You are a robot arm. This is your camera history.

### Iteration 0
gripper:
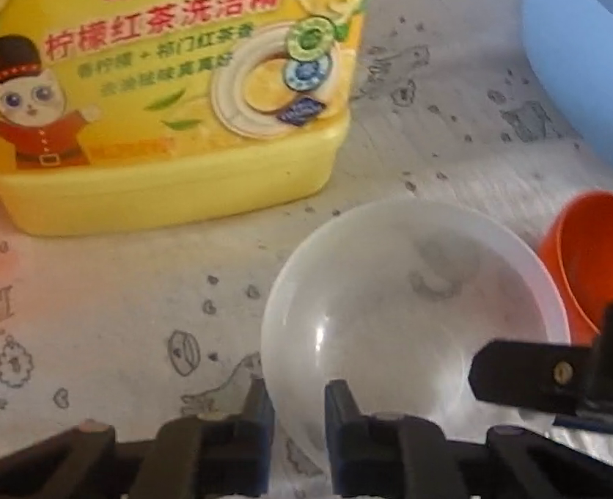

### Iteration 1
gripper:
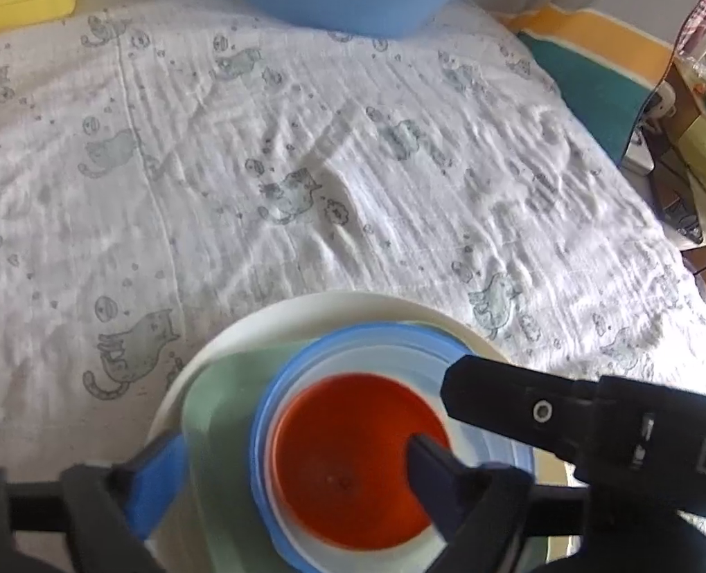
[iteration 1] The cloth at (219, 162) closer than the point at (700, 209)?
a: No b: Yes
b
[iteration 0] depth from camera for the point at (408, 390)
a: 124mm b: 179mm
b
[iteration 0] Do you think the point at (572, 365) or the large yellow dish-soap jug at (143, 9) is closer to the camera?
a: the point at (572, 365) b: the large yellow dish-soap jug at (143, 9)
a
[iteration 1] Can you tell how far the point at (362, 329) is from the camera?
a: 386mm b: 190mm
b
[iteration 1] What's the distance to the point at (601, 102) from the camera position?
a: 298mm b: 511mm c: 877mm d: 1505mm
b
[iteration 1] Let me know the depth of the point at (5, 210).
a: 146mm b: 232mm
b
